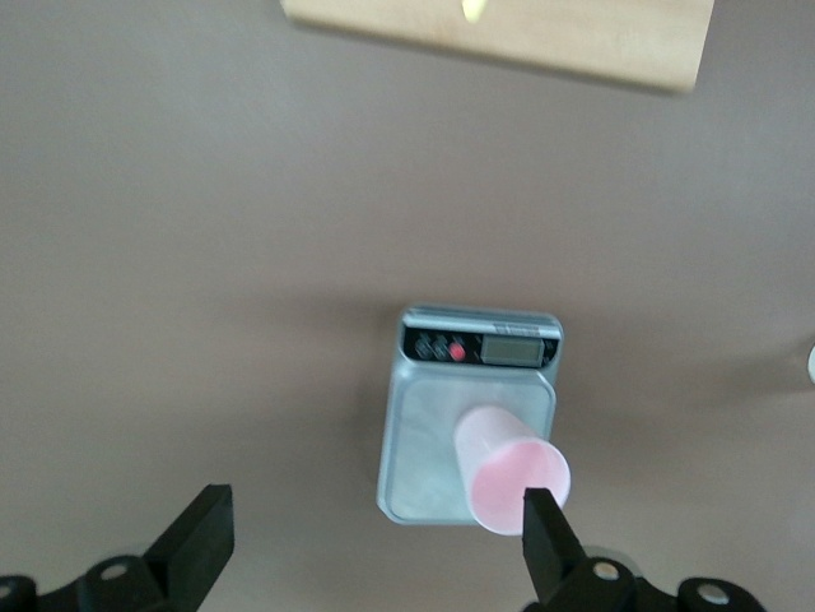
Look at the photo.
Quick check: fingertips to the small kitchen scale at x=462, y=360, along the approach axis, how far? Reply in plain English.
Measured along the approach axis, the fingertips are short of the small kitchen scale at x=462, y=360 by 0.266 m.
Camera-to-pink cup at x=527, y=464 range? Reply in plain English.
Looking through the camera, the pink cup at x=527, y=464 is about 0.347 m away.
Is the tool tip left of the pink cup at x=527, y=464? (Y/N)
Y
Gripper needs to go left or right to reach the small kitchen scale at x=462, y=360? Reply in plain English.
The small kitchen scale at x=462, y=360 is positioned to the gripper's right.
